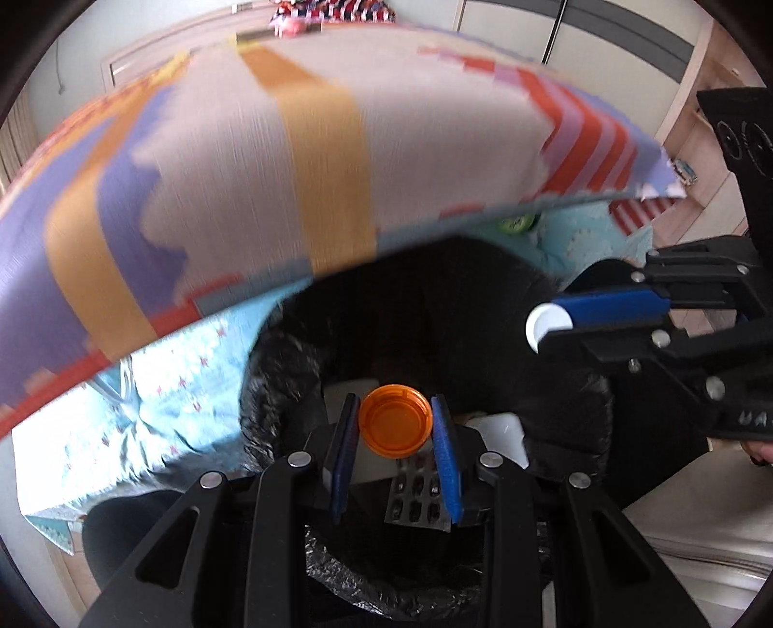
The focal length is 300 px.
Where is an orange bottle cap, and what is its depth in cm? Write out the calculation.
Location: (395, 421)
Edges: (395, 384), (395, 459)
Span in the image = 459 − 384 = 75 px
Real span ≈ 3.1 cm
Distance = focal length × real span ÷ span in the image = 300 × 3.1 ÷ 75 = 12.4 cm
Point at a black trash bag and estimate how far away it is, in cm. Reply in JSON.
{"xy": [271, 401], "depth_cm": 12.5}
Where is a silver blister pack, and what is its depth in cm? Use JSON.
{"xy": [415, 498], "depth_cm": 24.2}
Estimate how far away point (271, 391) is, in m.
0.127
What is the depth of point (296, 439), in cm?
13.2
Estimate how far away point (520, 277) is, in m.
0.201
